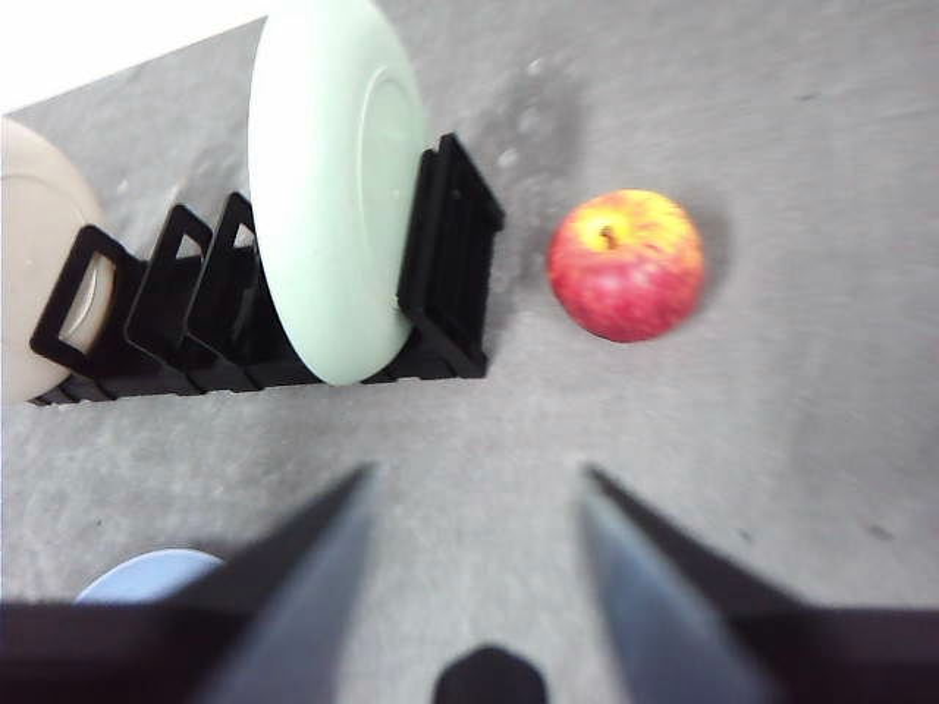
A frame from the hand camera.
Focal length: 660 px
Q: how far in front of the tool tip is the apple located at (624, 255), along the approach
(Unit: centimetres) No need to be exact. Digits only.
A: 18
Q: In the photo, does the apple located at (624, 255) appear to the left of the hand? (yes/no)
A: no
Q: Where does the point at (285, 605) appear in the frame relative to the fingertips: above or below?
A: below
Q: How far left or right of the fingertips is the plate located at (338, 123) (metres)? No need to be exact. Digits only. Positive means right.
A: -0.06
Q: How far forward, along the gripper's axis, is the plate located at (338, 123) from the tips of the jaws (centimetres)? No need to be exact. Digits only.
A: 16
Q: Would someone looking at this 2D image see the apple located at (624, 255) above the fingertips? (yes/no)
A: yes
